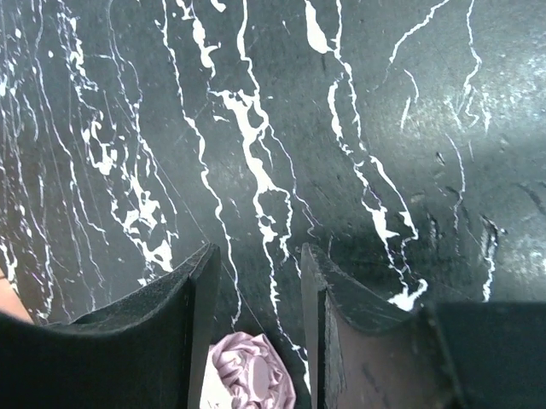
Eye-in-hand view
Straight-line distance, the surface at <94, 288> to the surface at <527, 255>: 30.1 centimetres.
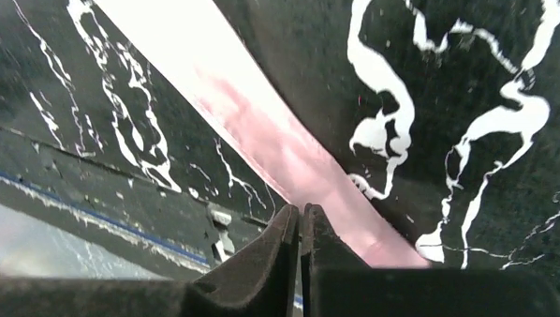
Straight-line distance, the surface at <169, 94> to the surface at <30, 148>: 18.3 centimetres.
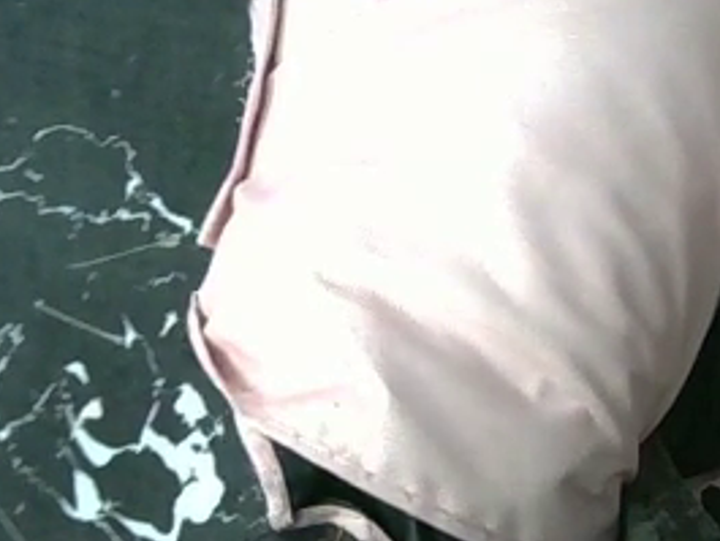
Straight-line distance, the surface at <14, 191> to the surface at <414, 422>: 16.1 centimetres.
